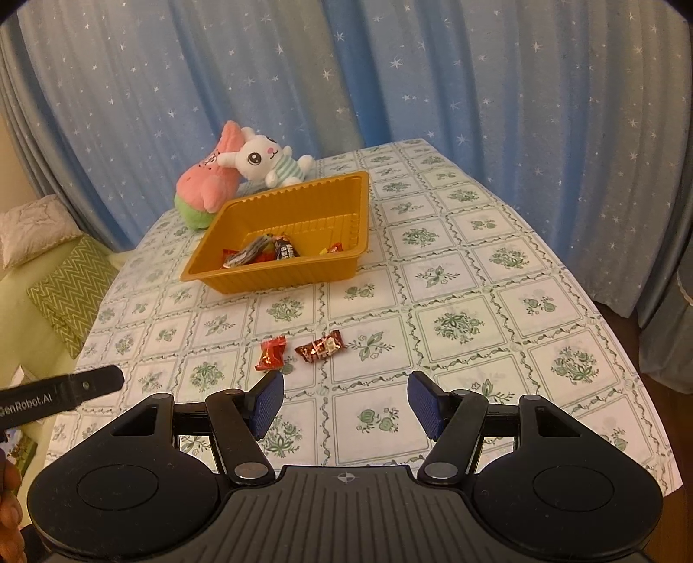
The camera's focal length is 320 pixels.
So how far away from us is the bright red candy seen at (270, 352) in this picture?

About 34.5 centimetres.

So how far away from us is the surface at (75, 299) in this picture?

About 98.0 centimetres.

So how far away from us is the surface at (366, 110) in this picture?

About 78.2 centimetres.

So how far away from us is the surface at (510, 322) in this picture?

About 31.5 centimetres.

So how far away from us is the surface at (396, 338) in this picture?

About 34.1 centimetres.

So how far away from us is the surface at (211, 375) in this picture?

About 36.5 centimetres.

